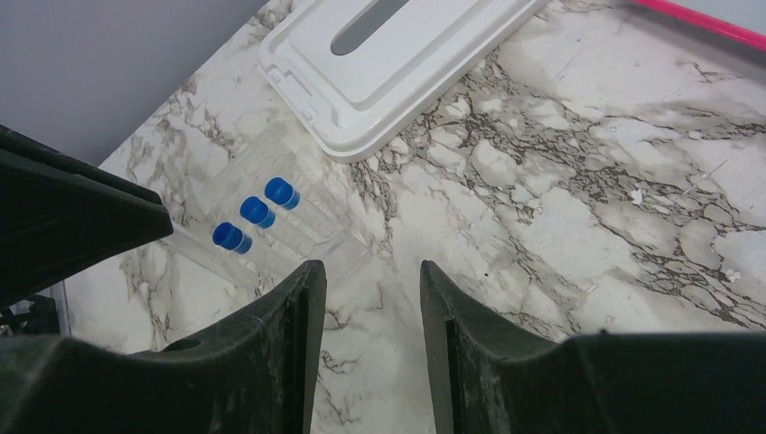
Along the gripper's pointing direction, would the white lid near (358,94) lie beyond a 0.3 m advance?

No

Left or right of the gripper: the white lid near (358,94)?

Left

